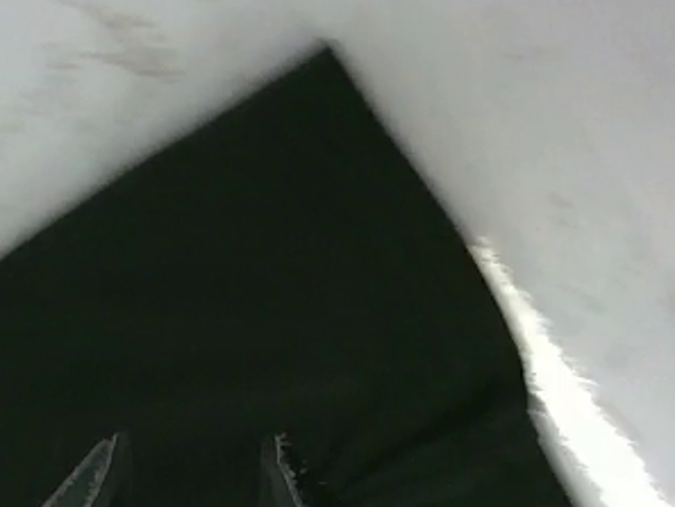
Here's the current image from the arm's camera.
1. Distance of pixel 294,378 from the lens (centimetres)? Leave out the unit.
20.9
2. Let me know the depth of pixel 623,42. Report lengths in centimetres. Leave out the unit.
20.1
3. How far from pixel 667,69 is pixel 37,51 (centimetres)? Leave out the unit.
13.7
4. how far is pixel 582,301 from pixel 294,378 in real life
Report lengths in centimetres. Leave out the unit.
6.7
